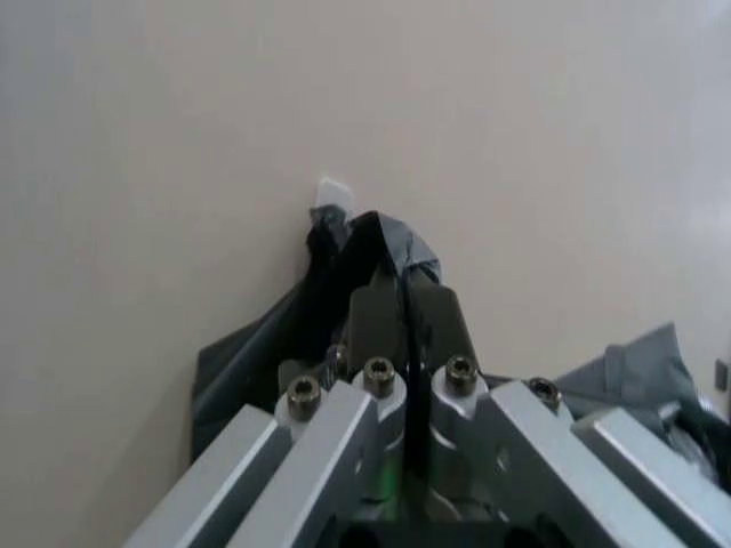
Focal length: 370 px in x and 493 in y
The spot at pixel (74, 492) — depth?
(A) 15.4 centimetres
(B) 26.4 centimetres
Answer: (B) 26.4 centimetres
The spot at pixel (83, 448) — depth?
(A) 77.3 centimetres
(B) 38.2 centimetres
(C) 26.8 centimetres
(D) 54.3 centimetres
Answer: (C) 26.8 centimetres
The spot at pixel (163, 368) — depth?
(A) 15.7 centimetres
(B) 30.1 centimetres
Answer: (B) 30.1 centimetres
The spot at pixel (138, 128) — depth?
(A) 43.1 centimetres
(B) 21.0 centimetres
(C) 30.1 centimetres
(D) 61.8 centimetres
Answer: (C) 30.1 centimetres
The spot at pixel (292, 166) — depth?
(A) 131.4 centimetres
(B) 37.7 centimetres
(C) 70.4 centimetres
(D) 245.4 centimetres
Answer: (B) 37.7 centimetres
